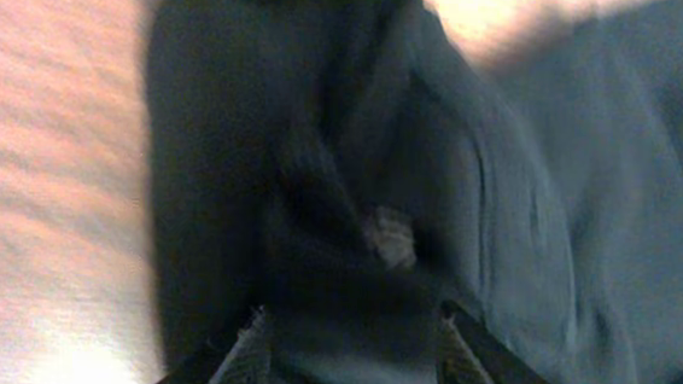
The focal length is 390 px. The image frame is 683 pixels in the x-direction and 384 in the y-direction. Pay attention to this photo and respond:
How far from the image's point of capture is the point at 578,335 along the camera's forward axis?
0.18 metres

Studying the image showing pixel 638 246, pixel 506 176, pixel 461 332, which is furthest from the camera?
pixel 638 246

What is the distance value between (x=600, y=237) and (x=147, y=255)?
0.20 m

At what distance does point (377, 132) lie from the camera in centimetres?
14.8

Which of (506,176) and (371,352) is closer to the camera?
(371,352)

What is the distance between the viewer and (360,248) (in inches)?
5.60

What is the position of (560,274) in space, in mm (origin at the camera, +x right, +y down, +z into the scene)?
(99, 37, 175)

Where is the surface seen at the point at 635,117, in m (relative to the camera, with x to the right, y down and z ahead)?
(0.152, -0.038, 0.198)

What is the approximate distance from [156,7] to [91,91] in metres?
0.04

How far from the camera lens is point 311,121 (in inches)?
5.61

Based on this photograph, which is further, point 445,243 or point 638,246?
point 638,246

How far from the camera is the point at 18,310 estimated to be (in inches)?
4.46

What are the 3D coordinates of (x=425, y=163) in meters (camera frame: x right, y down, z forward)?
(0.033, -0.011, 0.152)

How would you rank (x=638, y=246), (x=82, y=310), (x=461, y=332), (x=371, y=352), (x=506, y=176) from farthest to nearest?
(x=638, y=246) > (x=506, y=176) > (x=371, y=352) > (x=82, y=310) > (x=461, y=332)

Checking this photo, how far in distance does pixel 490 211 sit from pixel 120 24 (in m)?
0.15

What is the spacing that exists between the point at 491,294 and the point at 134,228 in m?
0.14

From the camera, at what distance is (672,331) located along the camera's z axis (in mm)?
193

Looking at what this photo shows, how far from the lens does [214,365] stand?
65 millimetres

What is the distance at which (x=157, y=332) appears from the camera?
12.3 centimetres

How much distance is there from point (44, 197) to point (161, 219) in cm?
3.4

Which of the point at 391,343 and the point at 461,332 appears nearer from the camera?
the point at 461,332

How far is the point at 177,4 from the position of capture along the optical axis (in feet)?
0.44

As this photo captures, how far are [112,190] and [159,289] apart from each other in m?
0.04
